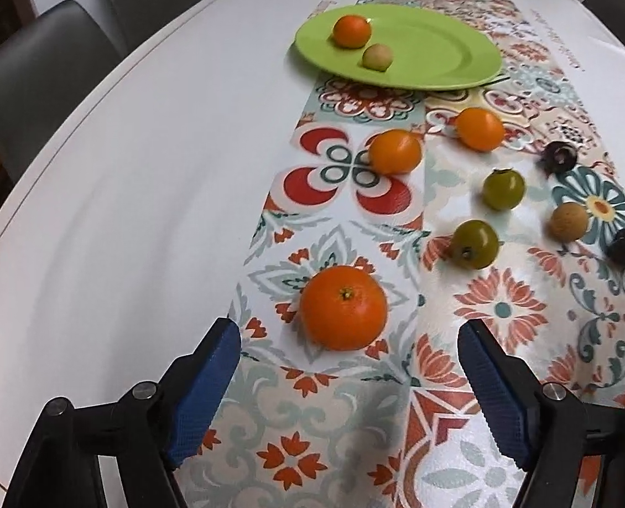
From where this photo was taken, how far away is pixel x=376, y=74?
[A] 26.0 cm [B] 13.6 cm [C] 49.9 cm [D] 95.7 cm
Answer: [A] 26.0 cm
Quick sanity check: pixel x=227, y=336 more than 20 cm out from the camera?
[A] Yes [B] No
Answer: [B] No
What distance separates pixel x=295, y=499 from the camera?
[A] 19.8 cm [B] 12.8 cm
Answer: [B] 12.8 cm
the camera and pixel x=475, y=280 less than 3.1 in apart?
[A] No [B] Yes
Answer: [A] No
